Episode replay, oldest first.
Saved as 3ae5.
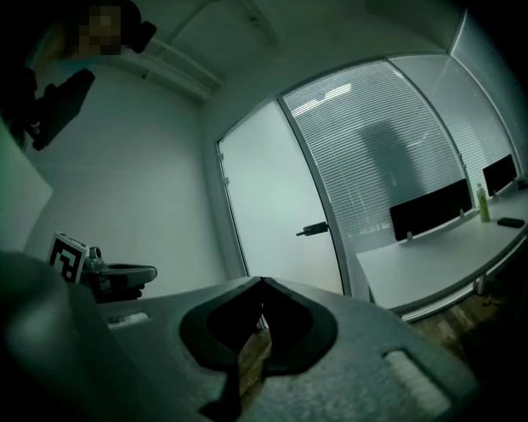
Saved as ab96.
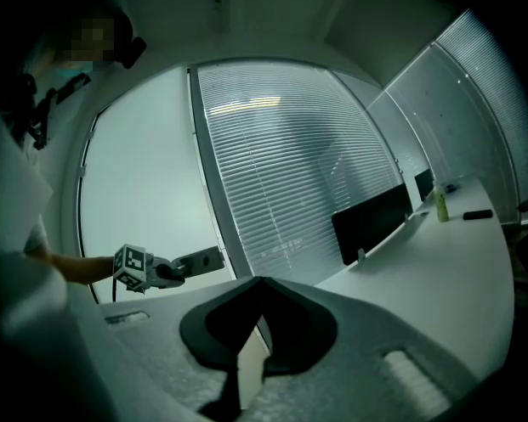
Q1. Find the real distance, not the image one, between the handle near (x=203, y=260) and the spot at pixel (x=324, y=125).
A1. 34.7 in.

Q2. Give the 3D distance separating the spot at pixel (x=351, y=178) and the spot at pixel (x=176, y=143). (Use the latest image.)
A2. 34.7 in.

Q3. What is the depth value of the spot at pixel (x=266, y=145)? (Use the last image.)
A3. 21.3 in.

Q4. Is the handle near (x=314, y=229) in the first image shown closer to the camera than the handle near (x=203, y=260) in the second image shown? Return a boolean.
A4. False

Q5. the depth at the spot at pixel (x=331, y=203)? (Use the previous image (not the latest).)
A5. 33.5 in.

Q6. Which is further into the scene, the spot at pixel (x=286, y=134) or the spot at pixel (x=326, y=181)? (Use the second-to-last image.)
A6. The spot at pixel (x=286, y=134).

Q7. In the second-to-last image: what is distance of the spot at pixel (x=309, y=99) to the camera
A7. 35.6 in.

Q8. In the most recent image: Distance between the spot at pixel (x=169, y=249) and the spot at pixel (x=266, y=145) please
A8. 23.5 in.

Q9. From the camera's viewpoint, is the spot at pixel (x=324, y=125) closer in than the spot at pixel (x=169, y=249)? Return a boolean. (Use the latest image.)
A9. False

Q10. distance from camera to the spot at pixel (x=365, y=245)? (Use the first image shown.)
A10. 28.9 in.

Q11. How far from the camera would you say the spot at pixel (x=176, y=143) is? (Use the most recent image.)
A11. 18.9 in.

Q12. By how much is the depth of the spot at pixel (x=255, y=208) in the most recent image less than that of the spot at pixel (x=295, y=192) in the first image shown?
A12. 20.3 in.

